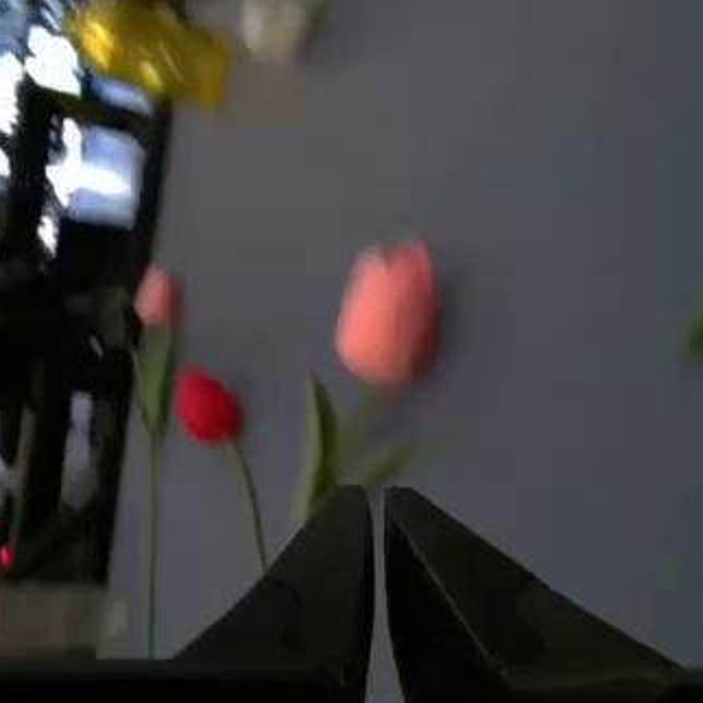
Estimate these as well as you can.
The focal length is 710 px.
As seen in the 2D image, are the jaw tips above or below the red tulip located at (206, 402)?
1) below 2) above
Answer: 1
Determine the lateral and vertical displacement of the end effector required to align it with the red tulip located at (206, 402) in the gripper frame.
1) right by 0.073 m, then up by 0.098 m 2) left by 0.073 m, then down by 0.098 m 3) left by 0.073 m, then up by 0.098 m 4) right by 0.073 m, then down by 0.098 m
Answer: 2
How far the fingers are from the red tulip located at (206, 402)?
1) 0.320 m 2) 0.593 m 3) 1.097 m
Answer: 1
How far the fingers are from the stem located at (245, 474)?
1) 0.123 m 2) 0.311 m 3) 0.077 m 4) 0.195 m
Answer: 2
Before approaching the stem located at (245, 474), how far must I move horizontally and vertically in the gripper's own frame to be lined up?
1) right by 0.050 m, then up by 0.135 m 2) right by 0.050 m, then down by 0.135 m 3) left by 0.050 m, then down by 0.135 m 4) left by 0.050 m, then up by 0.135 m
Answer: 3
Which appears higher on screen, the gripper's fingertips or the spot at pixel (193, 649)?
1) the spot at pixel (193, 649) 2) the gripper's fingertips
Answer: 2
